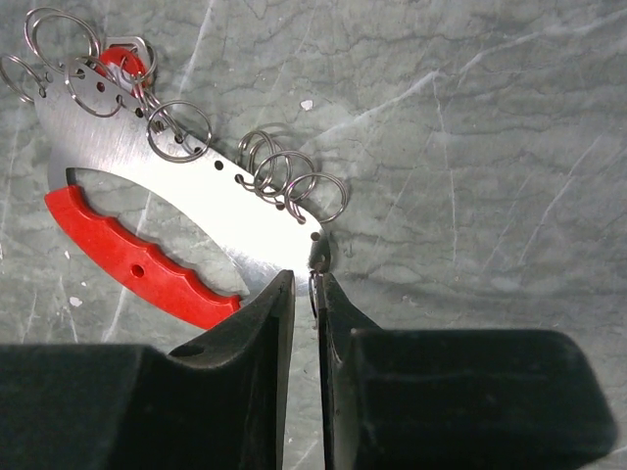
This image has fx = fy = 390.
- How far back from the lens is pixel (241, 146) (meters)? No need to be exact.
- 0.16 meters
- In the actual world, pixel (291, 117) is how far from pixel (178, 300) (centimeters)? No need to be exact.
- 10 centimeters
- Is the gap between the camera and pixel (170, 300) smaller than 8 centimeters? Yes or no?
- no
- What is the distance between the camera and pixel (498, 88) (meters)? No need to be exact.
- 0.13 meters
